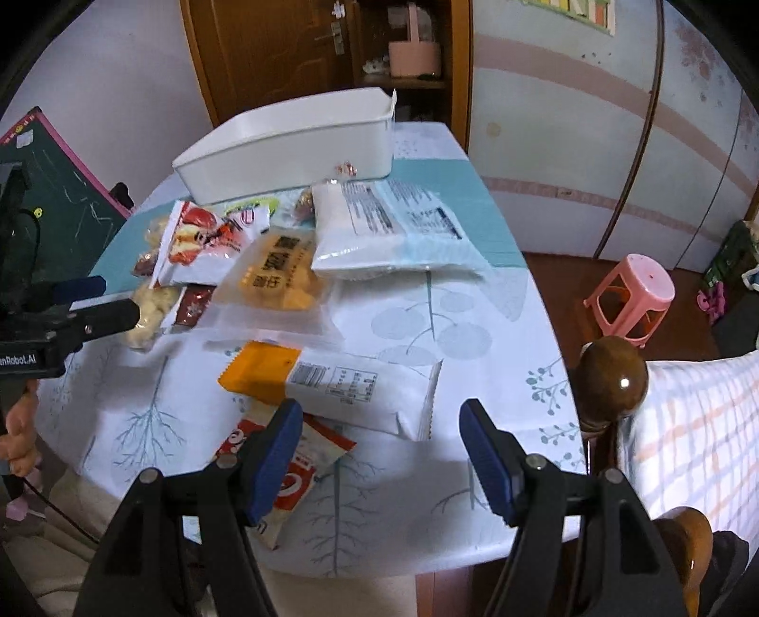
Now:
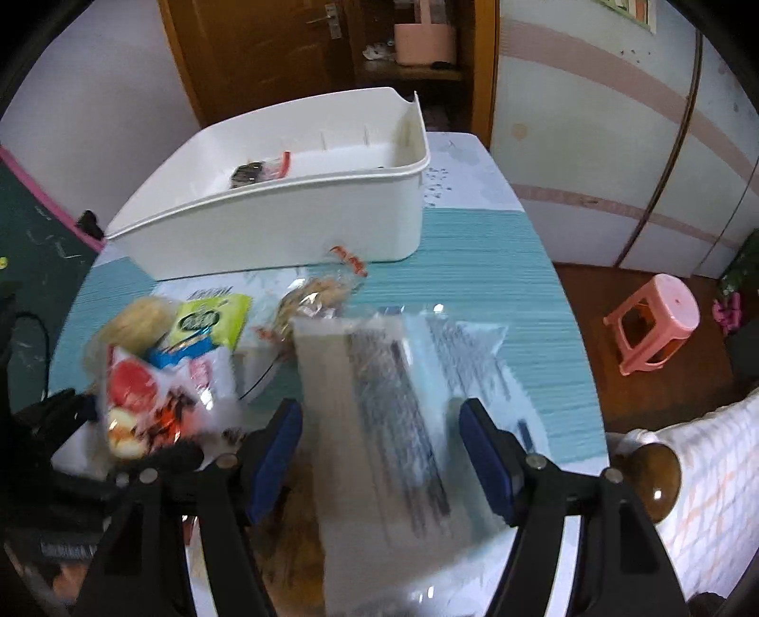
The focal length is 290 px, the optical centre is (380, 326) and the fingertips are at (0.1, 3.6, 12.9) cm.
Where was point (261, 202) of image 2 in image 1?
[283, 141]
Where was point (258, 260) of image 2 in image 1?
[282, 182]
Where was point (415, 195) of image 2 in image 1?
[384, 134]
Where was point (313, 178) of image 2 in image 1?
[316, 125]
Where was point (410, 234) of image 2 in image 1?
[384, 160]
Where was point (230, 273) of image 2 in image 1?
[262, 193]
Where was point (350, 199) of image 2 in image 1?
[344, 136]
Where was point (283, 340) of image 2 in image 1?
[303, 203]
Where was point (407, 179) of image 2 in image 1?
[377, 123]
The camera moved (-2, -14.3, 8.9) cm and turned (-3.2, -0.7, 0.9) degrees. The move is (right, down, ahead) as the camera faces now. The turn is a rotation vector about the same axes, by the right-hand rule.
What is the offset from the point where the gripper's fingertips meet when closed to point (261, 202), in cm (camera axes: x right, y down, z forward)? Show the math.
Same point in image 1: (283, 141)
Lens distortion: too large to triangulate
Estimated depth ≈ 16.4 cm
Right of the camera ≈ -7.7 cm
Down from the camera ≈ -8.0 cm
Offset = (right, down, depth) - fingertips = (-7.7, -8.0, 16.4) - (0.1, 3.6, 12.9) = (-7.8, -11.6, 3.5) cm
Would closing now pinch that exact spot? no
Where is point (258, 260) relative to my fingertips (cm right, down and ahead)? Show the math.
Same point in image 1: (282, 182)
Lens distortion: too large to triangulate
Estimated depth ≈ 22.0 cm
Right of the camera ≈ -10.1 cm
Down from the camera ≈ -5.5 cm
Offset = (right, down, depth) - fingertips = (-10.1, -5.5, 22.0) - (0.1, 3.6, 12.9) = (-10.2, -9.1, 9.1) cm
Would closing now pinch that exact spot? no
